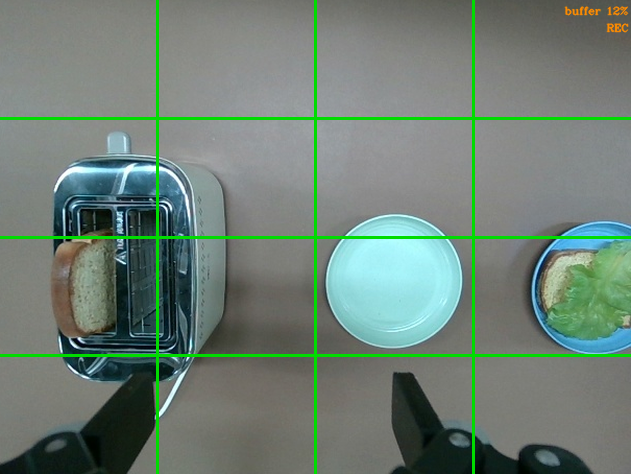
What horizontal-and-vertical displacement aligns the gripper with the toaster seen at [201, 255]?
10.1 centimeters to the left / 0.6 centimeters up.
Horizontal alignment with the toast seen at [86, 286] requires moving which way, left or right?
Left.
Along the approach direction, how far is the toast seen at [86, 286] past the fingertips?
23.9 centimeters.
